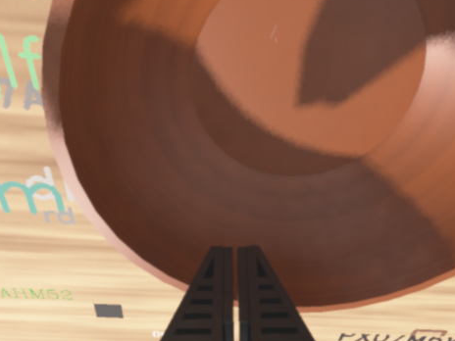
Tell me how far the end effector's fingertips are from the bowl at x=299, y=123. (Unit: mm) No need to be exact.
45 millimeters
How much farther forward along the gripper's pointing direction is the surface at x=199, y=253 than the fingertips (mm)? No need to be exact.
13 millimeters
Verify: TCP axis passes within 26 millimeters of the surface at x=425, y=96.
Nope
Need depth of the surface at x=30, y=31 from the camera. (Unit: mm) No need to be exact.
102 millimeters
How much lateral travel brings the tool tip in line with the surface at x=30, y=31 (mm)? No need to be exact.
52 millimeters to the left
